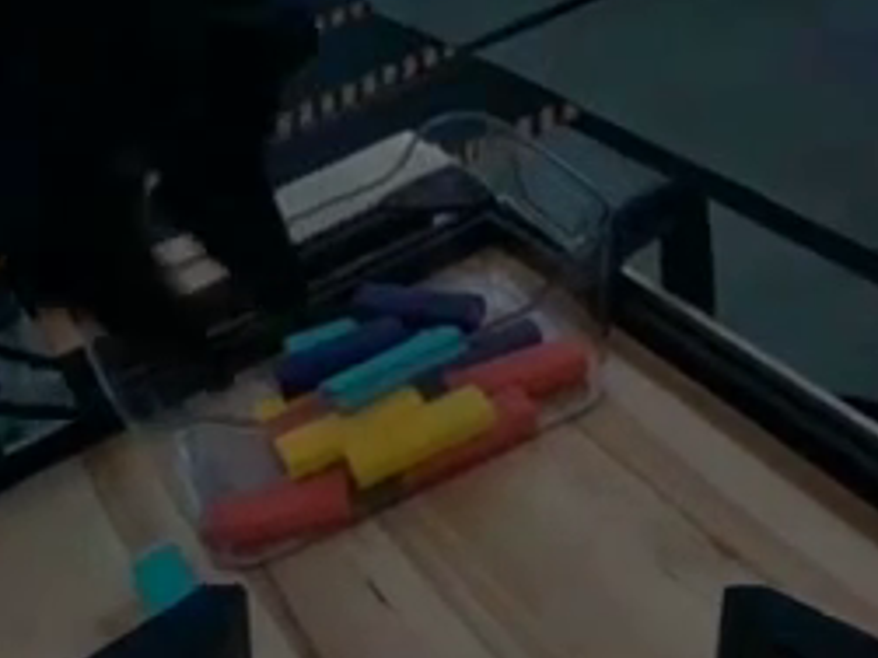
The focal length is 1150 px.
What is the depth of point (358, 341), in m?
0.64
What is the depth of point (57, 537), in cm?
61.2
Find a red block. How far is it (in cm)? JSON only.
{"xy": [292, 509], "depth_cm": 56.7}
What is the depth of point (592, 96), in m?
2.73
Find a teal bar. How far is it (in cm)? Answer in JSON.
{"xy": [369, 379], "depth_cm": 59.8}
